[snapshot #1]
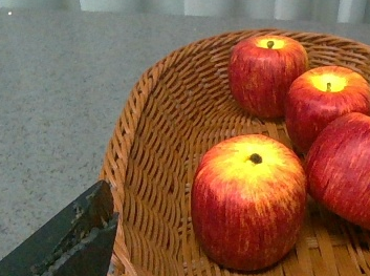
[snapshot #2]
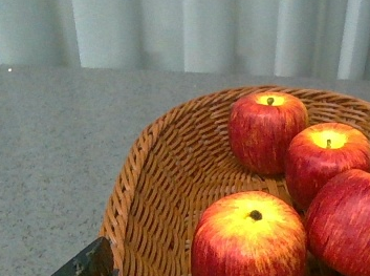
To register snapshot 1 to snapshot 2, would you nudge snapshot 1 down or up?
down
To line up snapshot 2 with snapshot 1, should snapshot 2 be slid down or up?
up
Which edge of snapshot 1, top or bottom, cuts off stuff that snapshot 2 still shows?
top
